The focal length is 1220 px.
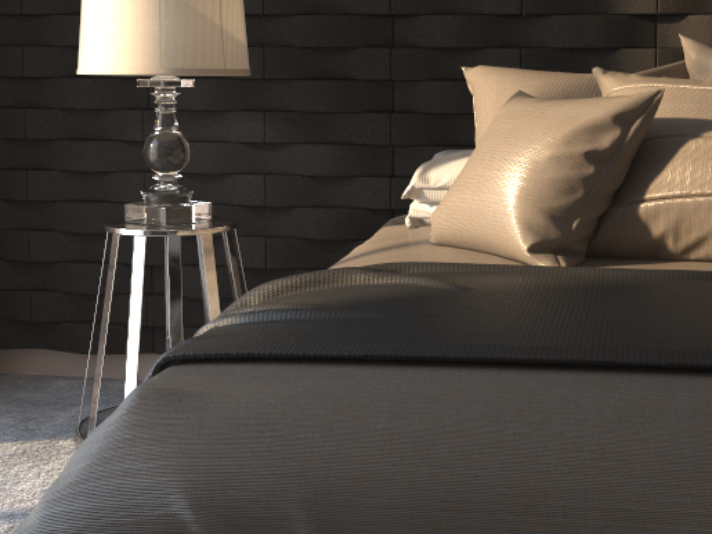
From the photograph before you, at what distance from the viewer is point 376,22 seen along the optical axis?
12.2ft

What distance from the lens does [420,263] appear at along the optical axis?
240 cm

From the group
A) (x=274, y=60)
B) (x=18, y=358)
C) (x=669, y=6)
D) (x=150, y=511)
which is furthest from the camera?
(x=18, y=358)

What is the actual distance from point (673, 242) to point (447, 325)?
2.75ft

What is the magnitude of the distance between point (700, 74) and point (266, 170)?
1451 mm

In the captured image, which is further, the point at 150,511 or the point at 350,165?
the point at 350,165

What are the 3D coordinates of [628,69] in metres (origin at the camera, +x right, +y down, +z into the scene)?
(0.81, -0.59, 3.54)

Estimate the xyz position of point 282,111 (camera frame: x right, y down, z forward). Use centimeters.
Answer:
(-23, -49, 382)

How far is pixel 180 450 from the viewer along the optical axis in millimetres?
1719

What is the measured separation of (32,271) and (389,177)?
49.3 inches

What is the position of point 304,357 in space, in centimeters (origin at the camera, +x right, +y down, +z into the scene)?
(-8, 14, 187)

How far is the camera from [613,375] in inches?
68.7

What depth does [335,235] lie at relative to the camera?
3.81m

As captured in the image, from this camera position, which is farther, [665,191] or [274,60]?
[274,60]

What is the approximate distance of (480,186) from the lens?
2.66m

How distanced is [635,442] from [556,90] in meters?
1.58

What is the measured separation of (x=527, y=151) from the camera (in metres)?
2.60

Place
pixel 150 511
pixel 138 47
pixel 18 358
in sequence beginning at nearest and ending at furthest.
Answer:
pixel 150 511, pixel 138 47, pixel 18 358

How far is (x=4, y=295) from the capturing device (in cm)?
412

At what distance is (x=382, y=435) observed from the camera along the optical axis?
1668 millimetres

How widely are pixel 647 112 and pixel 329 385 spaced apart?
1.13m

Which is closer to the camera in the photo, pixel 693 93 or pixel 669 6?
pixel 693 93

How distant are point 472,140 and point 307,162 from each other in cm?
52
